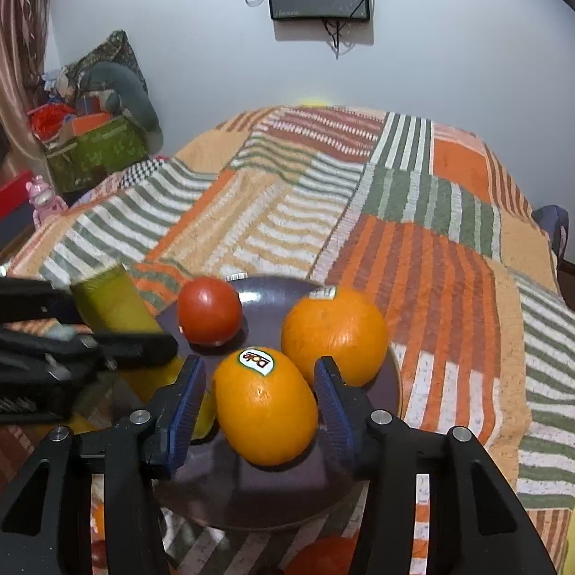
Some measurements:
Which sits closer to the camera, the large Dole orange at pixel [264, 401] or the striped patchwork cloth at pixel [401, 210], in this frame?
the large Dole orange
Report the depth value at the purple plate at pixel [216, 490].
0.130 m
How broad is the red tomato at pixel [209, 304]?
0.046 m
